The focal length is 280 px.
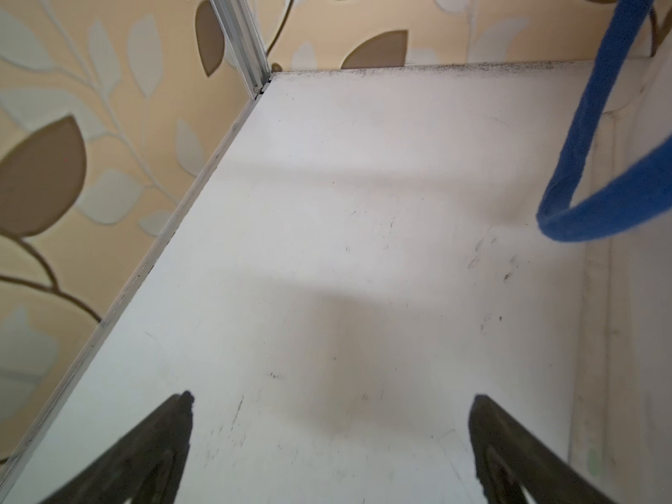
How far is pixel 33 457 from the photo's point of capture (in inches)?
8.95

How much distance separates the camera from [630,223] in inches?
3.55

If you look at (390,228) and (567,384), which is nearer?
(567,384)

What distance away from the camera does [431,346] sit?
201mm

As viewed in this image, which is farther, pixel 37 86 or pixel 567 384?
pixel 37 86

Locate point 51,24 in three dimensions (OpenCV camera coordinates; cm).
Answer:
(-23.4, -17.4, 22.5)

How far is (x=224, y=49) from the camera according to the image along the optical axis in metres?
0.409

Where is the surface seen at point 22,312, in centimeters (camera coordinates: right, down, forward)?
(-27.2, 4.9, 23.7)

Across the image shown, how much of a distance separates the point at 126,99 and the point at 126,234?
0.135 m

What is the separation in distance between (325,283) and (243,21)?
39.8 centimetres

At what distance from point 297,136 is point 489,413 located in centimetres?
33.3

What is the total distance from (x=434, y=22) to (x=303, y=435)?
17.48 inches

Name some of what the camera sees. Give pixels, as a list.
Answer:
- blue handle (609, 210)

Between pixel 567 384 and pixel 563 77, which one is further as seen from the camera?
pixel 563 77

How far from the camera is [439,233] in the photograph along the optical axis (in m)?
0.238

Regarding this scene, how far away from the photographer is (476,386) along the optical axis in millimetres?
185

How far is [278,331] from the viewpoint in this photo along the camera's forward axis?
234mm

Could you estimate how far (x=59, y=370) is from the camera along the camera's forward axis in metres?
0.275
